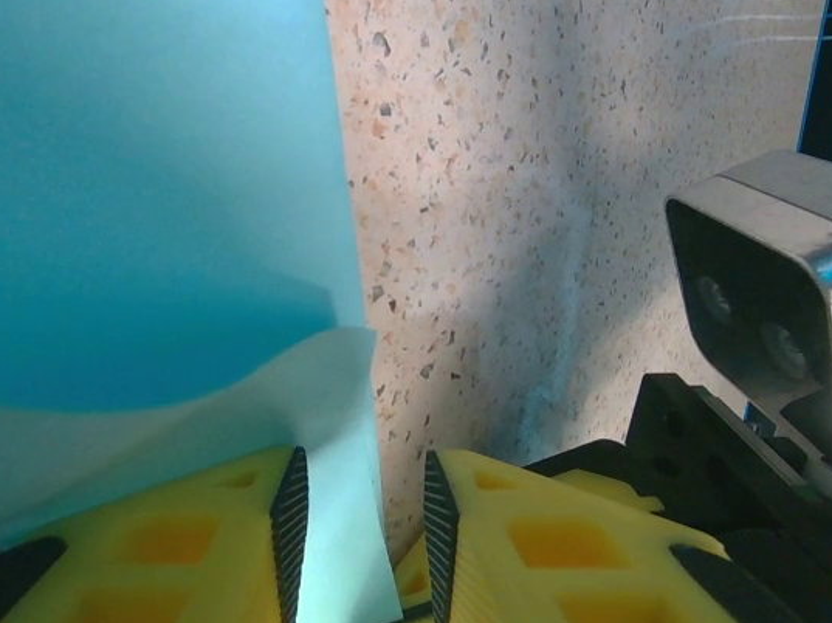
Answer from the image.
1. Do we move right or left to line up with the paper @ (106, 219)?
Left.
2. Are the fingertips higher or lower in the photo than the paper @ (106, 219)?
Lower.
